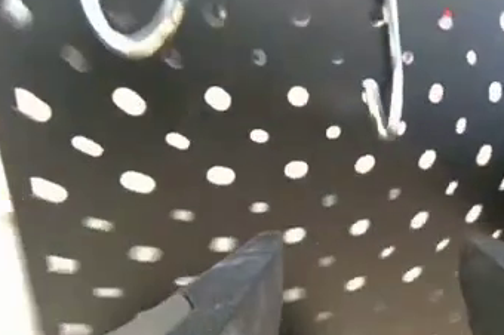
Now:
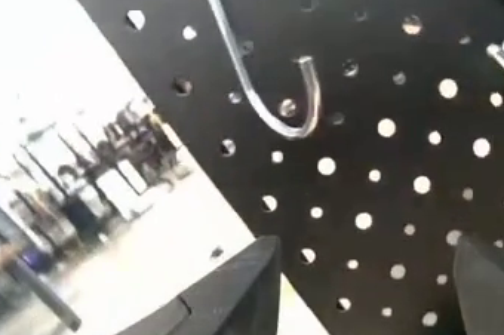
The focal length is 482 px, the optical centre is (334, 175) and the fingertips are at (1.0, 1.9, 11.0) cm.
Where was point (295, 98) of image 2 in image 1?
[138, 7]
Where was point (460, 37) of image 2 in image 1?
[335, 57]
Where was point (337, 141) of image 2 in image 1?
[155, 81]
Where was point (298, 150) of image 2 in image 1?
[106, 65]
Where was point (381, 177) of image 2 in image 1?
[187, 146]
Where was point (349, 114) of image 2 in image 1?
[186, 61]
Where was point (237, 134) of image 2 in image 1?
[35, 1]
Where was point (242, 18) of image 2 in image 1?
out of view
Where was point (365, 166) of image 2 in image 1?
[169, 125]
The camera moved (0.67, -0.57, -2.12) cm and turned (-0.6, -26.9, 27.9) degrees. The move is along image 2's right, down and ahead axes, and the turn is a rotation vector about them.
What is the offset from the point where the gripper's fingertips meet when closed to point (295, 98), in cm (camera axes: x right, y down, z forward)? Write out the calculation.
Same point in image 1: (138, 7)
Lens distortion: small
Corrected for the turn = (138, 7) rotated by (0.6, 26.9, -27.9) degrees = (315, 68)
Shift in y = 68 - 98 = -30 px
Pixels from centre = 68 - 175 = -107 px
Depth = (focal length * move down - pixels from centre * move ahead) / shift = (482 * (-0.57) - (-107) * (-2.12)) / (-30) = (-274.74 - 226.84) / (-30) = -501.58 / (-30) = 16.7 cm
Right of the camera = (x - centre x) * depth / focal length = (295 - 334) * 16.7 / 482 = -1.4 cm
Down from the camera = (y - centre y) * depth / focal length = (98 - 175) * 16.7 / 482 = -2.7 cm
From the fingertips = (right, down, depth) - fingertips = (-1.4, -2.7, 16.7) - (1.0, 1.9, 11.0) = (-2.4, -4.6, 5.7) cm
Would closing now pinch that exact spot? no
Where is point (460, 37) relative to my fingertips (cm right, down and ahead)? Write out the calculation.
Same point in image 1: (335, 57)
Lens distortion: small
Corrected for the turn = (335, 57) rotated by (0.6, 26.9, -27.9) degrees = (504, -2)
Shift in x = 504 - 460 = 44 px
Pixels from centre = 504 - 334 = 170 px
Depth = (focal length * move right - pixels from centre * move ahead) / shift = (482 * 0.67 - 170 * (-2.12)) / 44 = (322.94 - (-360.4)) / 44 = 683.34 / 44 = 15.5 cm
Right of the camera = (x - centre x) * depth / focal length = (460 - 334) * 15.5 / 482 = 4.1 cm
Down from the camera = (y - centre y) * depth / focal length = (37 - 175) * 15.5 / 482 = -4.4 cm
From the fingertips = (right, down, depth) - fingertips = (4.1, -4.4, 15.5) - (1.0, 1.9, 11.0) = (3.1, -6.3, 4.5) cm
Would closing now pinch that exact spot? no
